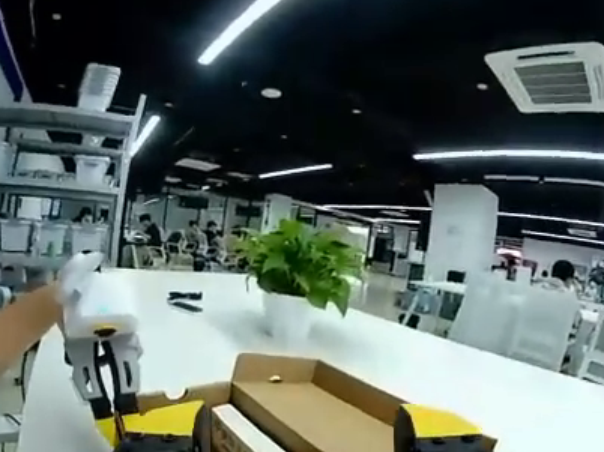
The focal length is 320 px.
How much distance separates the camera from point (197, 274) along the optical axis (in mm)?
1798

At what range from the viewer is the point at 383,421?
1.116 ft

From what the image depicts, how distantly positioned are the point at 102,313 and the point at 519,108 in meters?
3.263

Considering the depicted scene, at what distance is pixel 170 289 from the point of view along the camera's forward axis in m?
1.273

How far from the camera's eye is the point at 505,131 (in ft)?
10.242

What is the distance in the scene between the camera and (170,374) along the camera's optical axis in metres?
0.501

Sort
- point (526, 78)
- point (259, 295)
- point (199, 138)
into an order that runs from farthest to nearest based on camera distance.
point (199, 138), point (526, 78), point (259, 295)

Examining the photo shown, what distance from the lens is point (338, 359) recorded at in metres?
0.725

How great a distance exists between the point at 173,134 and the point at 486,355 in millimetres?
4970

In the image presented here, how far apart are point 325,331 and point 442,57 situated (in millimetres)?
2593

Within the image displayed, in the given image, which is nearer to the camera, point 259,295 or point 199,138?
point 259,295

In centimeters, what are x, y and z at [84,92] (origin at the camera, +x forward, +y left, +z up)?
(192.6, 169.2, 113.5)

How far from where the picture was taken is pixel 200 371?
0.545 meters

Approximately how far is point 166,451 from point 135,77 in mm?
3957

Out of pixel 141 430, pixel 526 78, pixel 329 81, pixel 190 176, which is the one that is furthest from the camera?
pixel 190 176

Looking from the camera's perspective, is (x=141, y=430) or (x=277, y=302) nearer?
(x=141, y=430)

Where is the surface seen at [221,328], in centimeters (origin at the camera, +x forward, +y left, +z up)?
(84.6, 22.9, -28.7)

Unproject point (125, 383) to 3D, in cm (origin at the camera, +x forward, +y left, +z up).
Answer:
(25.2, 17.8, -15.3)

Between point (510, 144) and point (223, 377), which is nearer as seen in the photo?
point (223, 377)

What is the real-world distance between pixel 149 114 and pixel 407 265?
15.591ft

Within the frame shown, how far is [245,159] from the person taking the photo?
5.517 m

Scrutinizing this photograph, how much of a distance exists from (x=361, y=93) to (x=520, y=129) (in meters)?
1.932

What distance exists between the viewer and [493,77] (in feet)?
7.627
